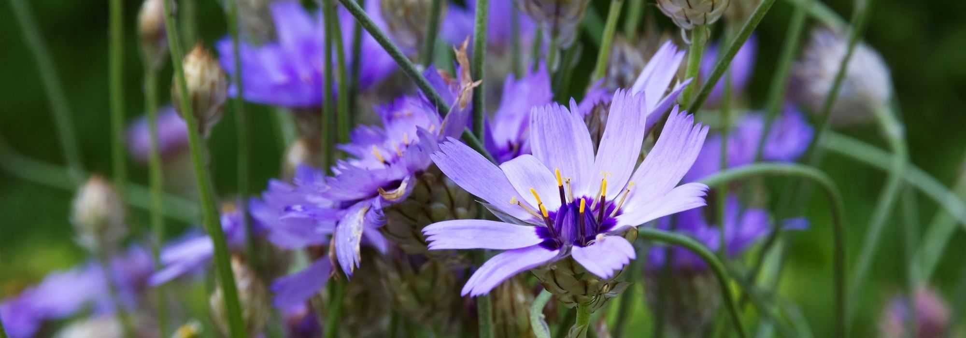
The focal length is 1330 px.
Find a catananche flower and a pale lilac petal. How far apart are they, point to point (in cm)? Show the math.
Catananche flower: at (572, 197), depth ≈ 19.4 cm
Pale lilac petal: at (479, 234), depth ≈ 17.7 cm
Gap in the image plane ≈ 1.4 cm
Depth gap = 19.4 − 17.7 = 1.7 cm
Total distance = √(gap in the image plane² + depth gap²) = √(1.4² + 1.7²) = 2.2 cm
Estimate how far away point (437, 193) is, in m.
0.20
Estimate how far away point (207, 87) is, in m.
0.23
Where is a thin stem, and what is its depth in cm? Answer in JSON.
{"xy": [694, 61], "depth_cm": 19.8}
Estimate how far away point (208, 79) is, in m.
0.23
